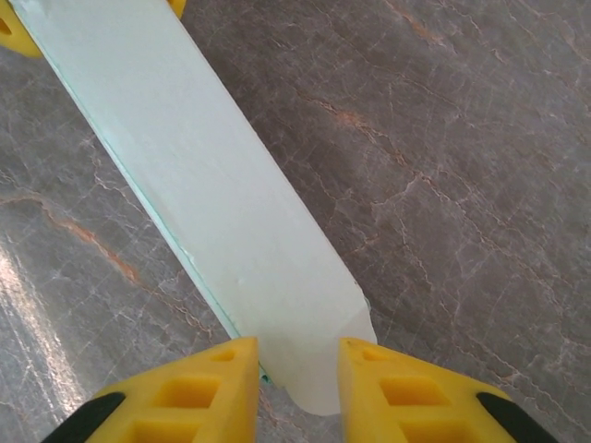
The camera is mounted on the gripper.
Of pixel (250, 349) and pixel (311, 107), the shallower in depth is pixel (250, 349).
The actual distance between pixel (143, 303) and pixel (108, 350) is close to 2.9 centimetres.
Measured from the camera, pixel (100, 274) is 20.0 centimetres away.
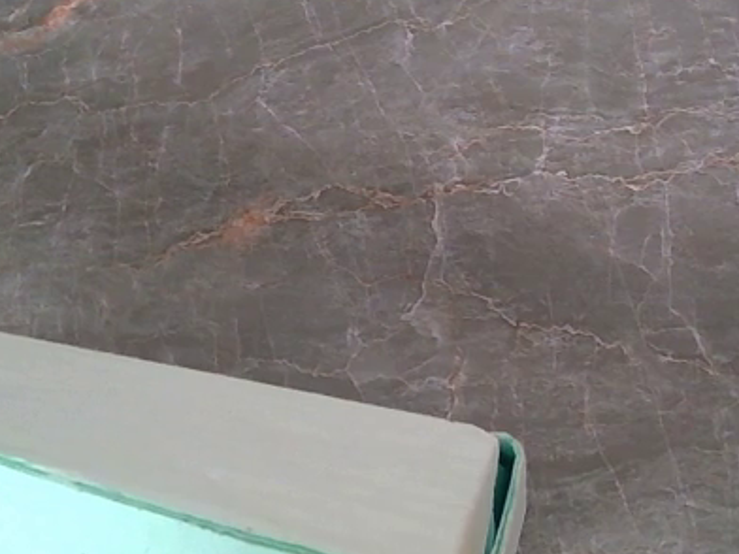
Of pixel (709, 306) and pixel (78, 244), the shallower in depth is pixel (709, 306).
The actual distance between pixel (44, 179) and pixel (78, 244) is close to 2.8 centimetres.
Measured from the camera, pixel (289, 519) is 8.2 centimetres away.
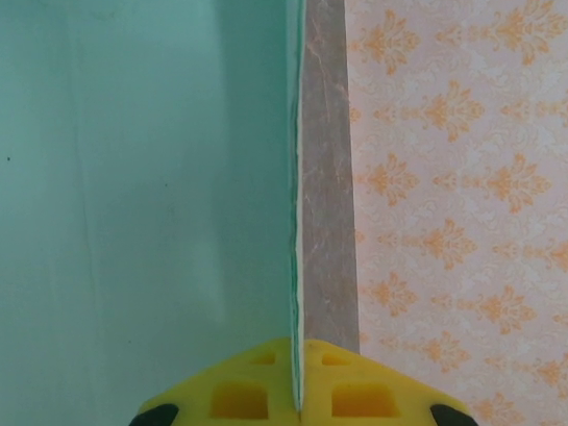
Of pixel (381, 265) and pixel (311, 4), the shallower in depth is pixel (311, 4).
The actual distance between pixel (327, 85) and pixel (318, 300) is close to 19.4 centimetres.
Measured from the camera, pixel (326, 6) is 34.6 centimetres away.
